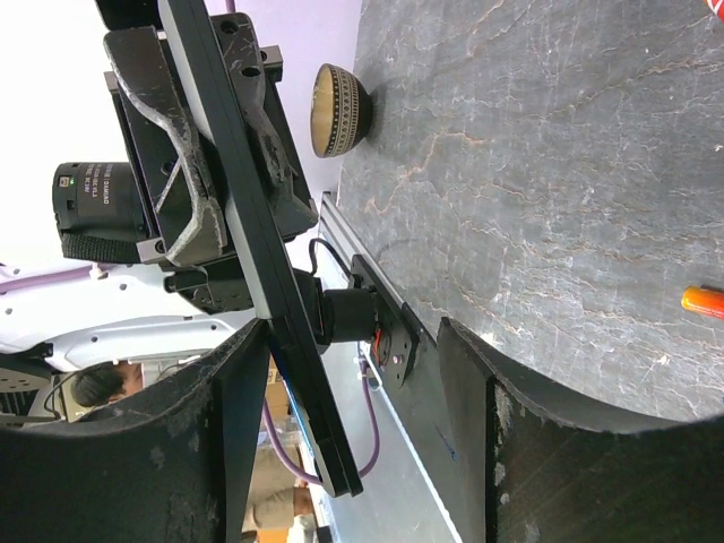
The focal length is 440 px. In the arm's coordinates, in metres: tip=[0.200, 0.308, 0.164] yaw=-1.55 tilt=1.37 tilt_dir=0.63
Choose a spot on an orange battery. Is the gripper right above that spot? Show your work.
Orange battery: pixel (699, 300)
Going straight down, the gripper lands at: (670, 314)
Error right in the image ≈ 0.018 m
Error up in the image ≈ 0.007 m
Image right, in the arm's axes = (cos(yaw), sin(yaw)) = (cos(-1.55), sin(-1.55)) = (0.021, -1.000)
Image up, in the arm's axes = (-sin(yaw), cos(yaw)) = (1.000, 0.021)
Move = error right × image right + error up × image up = 0.018 × (0.021, -1.000) + 0.007 × (1.000, 0.021) = (0.007, -0.018) m
Target = tip + move = (0.200, 0.308) + (0.007, -0.018) = (0.207, 0.290) m
Length of the move = √(0.007² + (-0.018)²) = 0.019 m
Lined up (within 0.02 m)? 0.019 < 0.02, so yes
